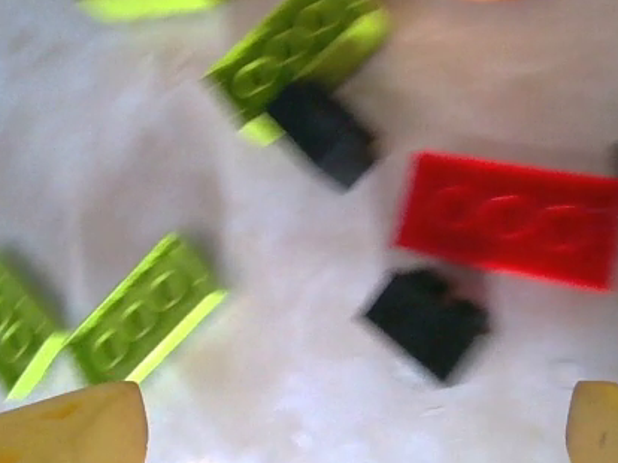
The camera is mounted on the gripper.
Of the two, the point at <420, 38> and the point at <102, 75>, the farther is the point at <102, 75>.
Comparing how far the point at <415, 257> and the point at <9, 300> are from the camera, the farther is the point at <9, 300>.
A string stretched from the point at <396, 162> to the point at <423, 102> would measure 2.4 centimetres.
